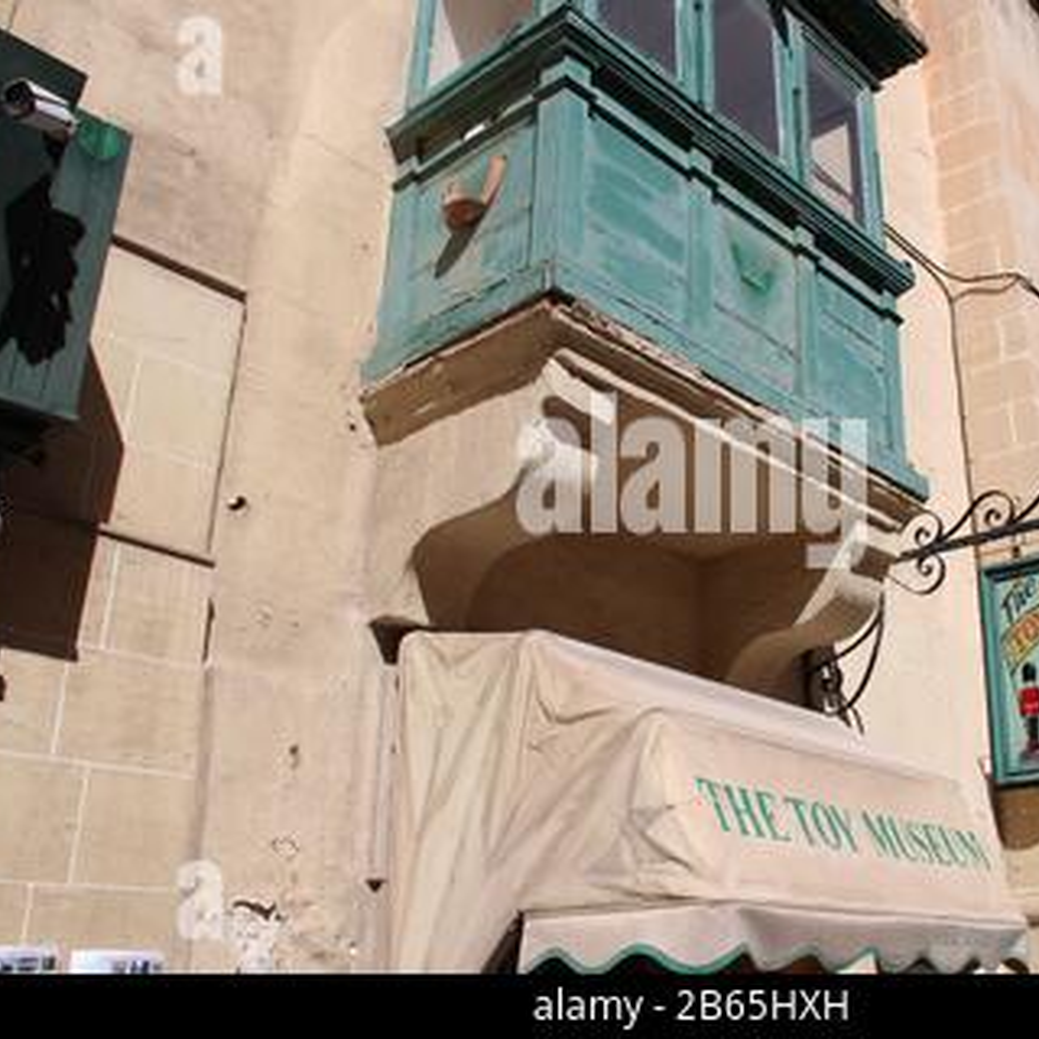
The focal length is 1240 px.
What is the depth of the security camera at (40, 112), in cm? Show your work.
Opposite edges: (4, 89), (76, 129)
Physical size ≈ 25.1 cm
Size in pixels = √((76 - 4)² + (129 - 89)²) = 82 px
Depth = focal length × physical size / size in pixels = 1240 × 25.1 / 82 = 379.6 cm
